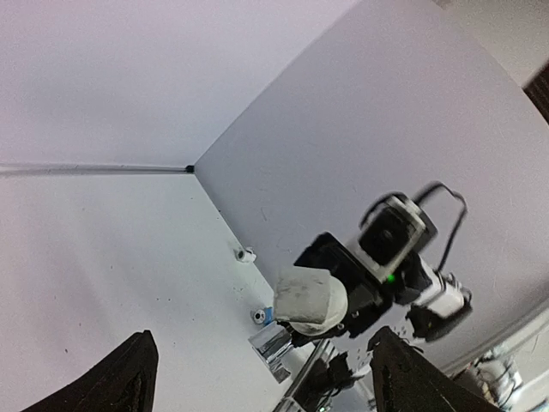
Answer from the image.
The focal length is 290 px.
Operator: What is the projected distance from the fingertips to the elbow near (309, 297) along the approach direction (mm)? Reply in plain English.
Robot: The elbow near (309, 297): 54 mm.
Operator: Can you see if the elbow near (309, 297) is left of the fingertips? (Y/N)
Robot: N.
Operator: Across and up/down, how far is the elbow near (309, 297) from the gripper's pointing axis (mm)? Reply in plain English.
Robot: You'd move 22 mm right and 27 mm down.
